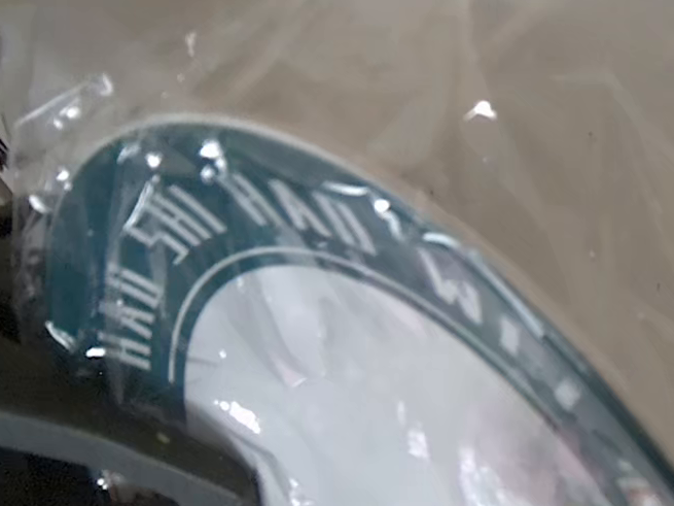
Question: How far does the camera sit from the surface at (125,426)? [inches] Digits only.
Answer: 7.3

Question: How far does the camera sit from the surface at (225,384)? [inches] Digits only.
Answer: 6.3

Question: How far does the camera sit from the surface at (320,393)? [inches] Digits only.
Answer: 5.4

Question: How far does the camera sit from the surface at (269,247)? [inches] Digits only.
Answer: 5.0

